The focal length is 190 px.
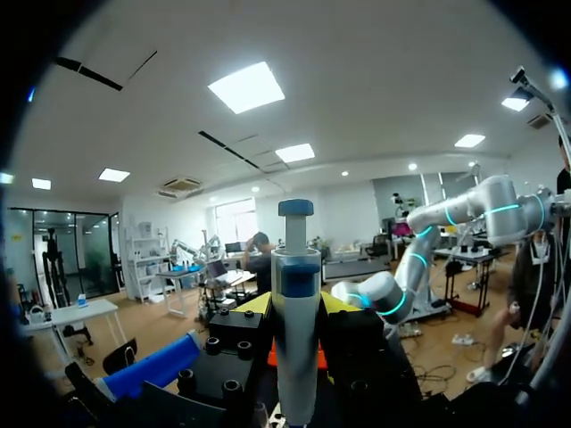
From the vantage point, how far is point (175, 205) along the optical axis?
15.721ft

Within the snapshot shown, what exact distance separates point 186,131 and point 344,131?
7.436 feet

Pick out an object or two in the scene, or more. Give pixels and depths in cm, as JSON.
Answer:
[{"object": "pipette", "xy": [296, 295], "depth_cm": 7.8}]

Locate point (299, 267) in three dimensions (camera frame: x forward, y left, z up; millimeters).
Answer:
(78, -2, -19)

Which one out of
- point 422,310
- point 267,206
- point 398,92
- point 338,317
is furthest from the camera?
point 267,206

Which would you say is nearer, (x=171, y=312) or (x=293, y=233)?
(x=293, y=233)

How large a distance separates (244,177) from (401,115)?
3461 millimetres

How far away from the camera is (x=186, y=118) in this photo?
1.668 meters

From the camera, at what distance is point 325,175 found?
449.6 centimetres

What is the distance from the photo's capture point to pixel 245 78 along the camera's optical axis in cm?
127.9

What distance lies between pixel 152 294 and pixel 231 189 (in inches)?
131.76

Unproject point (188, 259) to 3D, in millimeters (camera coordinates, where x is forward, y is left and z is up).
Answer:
(3195, 2045, -703)

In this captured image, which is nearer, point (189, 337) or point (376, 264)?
point (189, 337)

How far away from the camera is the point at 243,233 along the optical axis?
5.890 meters

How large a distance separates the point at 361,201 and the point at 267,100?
4.206 meters

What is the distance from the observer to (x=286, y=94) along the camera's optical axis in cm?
168.7

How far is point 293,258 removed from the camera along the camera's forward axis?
8.2 centimetres

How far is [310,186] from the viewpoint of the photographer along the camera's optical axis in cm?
543.9
